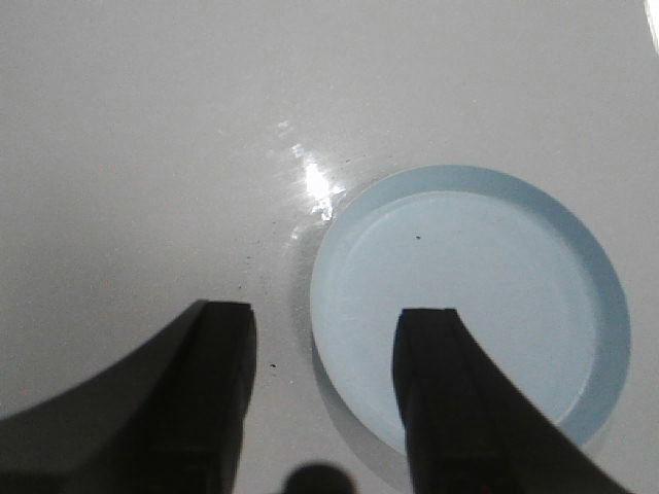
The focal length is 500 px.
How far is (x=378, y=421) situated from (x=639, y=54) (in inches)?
13.93

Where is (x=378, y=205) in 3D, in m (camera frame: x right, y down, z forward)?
(0.033, -0.013, 0.348)

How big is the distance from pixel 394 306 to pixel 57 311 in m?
0.21

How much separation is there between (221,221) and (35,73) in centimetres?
20.7

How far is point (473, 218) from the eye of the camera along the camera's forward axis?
34.4 cm

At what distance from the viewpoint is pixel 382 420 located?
28.7cm

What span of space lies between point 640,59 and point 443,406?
428 mm

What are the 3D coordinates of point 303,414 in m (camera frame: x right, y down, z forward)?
(-0.015, 0.109, 0.290)

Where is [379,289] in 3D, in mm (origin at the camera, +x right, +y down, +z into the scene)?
(31, 42, 321)

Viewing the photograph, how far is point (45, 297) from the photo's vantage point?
0.32 m

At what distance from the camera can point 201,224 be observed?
13.48 inches

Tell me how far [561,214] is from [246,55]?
26.7 cm

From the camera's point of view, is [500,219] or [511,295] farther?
[500,219]

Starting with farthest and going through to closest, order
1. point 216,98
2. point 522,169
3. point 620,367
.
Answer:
point 216,98
point 522,169
point 620,367

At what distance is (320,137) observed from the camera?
0.37 meters

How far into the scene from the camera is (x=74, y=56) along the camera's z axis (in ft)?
1.35

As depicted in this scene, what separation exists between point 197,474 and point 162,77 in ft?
1.23

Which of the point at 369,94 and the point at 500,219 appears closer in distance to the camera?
the point at 500,219

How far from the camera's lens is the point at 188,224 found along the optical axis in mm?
343

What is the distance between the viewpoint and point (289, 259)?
1.085ft

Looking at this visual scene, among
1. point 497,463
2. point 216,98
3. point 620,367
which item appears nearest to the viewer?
point 497,463

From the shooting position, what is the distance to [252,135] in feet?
1.23

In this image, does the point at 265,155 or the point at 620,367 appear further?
the point at 265,155
